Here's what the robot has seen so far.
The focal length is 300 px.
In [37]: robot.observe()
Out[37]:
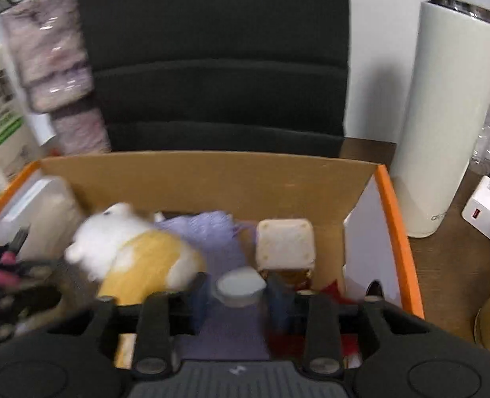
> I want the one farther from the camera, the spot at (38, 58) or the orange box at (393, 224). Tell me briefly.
That's the spot at (38, 58).
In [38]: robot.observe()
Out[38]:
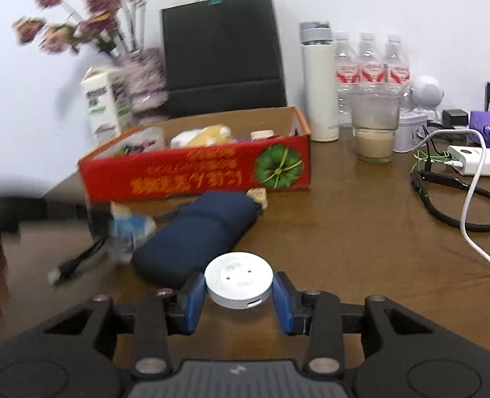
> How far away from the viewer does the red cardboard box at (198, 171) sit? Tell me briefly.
0.362 meters from the camera.
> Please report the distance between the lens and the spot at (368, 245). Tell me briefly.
It's about 0.249 meters away.
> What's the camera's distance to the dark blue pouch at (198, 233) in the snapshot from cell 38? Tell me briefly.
It's about 0.248 meters away.
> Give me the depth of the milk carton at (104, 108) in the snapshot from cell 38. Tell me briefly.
Its depth is about 0.531 meters.
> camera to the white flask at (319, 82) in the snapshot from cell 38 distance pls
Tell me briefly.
The white flask at (319, 82) in the snapshot from cell 38 sits about 0.501 meters away.
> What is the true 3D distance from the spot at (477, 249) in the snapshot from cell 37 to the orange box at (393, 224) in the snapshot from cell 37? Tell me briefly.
Best guess: 0.148 meters.
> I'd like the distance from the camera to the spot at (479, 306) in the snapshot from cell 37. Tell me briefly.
It's roughly 0.171 meters from the lens.
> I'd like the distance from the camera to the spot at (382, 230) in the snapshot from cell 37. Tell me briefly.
Depth: 0.170 meters.
